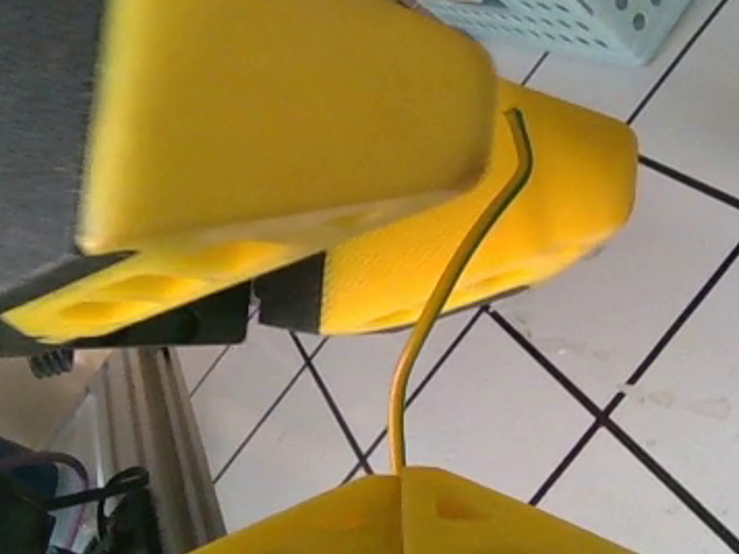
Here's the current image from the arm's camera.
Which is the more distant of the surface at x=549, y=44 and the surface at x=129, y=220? The surface at x=549, y=44
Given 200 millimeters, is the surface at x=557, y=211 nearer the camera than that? Yes
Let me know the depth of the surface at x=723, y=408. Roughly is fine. ~287 millimeters
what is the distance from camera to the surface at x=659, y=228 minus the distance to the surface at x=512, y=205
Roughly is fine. ~222 millimeters
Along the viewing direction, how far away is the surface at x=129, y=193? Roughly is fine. ~71 millimeters
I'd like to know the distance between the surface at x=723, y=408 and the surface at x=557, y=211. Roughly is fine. ~198 millimeters
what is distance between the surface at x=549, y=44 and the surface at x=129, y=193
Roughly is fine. ~422 millimeters
